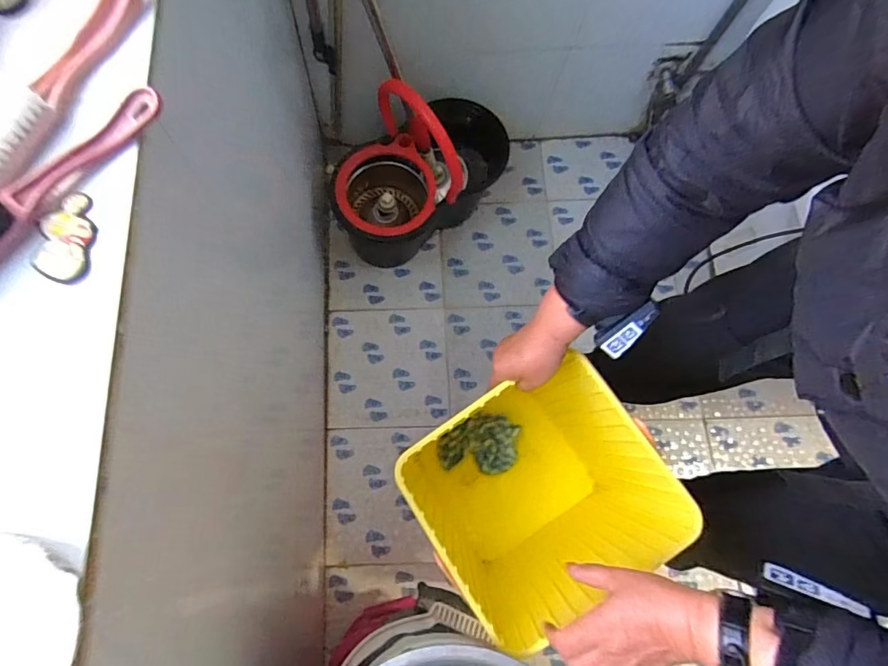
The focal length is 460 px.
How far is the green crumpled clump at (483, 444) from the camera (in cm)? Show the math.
Edge pixels: (437, 444), (518, 444)
Actual size ≈ 13.2 cm
Apparent size = 518 - 437 = 81 px
Distance = focal length · actual size / apparent size = 460 · 13.2 / 81 = 75.0 cm
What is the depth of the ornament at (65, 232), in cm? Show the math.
Edge pixels: (76, 191), (58, 284)
Actual size ≈ 6.4 cm
Apparent size = √((76 - 58)² + (284 - 191)²) = 95 px
Distance = focal length · actual size / apparent size = 460 · 6.4 / 95 = 31.0 cm
